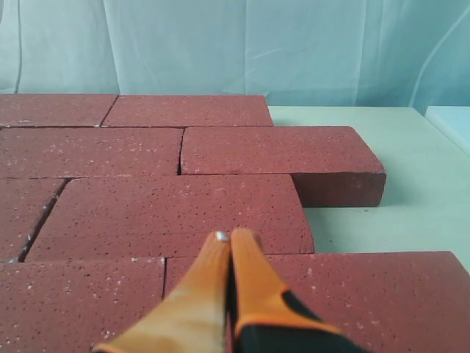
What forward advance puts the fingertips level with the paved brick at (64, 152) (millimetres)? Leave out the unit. 308
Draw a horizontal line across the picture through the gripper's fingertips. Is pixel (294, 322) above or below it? Below
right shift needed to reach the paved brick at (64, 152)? No
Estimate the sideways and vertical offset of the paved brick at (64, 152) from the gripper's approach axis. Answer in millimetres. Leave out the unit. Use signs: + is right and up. -197, -70
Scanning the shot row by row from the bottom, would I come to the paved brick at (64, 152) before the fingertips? No
